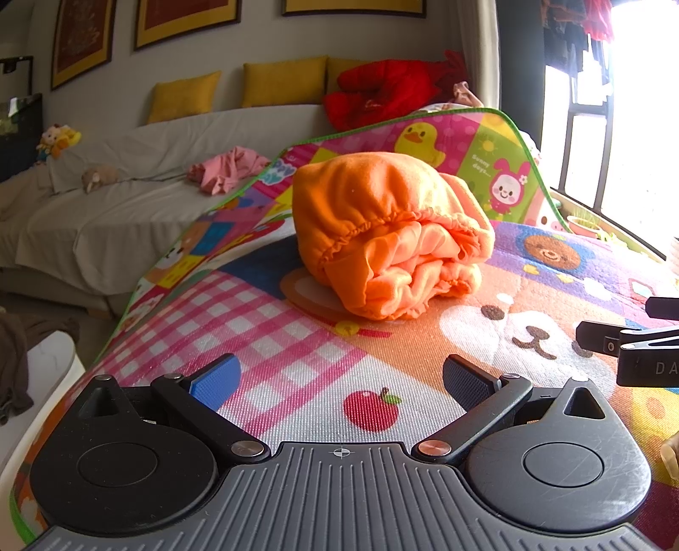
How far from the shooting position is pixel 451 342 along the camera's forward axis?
0.700ft

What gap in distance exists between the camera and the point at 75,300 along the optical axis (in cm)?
94.9

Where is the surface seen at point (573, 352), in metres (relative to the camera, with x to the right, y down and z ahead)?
(0.183, 0.057, 0.193)

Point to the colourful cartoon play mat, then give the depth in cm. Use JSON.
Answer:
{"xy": [297, 339], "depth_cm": 21.0}

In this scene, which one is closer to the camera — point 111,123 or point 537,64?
point 537,64

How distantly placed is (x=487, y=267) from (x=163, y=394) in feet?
1.06

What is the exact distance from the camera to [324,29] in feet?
3.82

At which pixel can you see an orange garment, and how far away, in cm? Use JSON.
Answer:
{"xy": [391, 237], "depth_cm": 21.5}

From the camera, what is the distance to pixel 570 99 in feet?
7.32

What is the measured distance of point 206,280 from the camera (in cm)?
29.0

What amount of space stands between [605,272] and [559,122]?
3475mm

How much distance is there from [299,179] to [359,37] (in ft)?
4.45

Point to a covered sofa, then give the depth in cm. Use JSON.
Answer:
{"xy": [127, 204], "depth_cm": 88.4}

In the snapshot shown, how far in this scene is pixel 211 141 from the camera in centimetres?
123.1

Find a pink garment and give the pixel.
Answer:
[229,170]

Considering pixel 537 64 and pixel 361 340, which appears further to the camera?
pixel 537 64

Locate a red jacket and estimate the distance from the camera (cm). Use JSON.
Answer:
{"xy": [382, 93], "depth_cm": 100.1}

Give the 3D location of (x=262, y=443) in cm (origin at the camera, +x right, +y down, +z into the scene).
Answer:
(-1.7, 3.7, 6.3)

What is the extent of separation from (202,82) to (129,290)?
3.562ft

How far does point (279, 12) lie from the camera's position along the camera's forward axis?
3.695 feet

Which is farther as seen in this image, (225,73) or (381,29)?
(225,73)

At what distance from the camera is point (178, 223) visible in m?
0.77
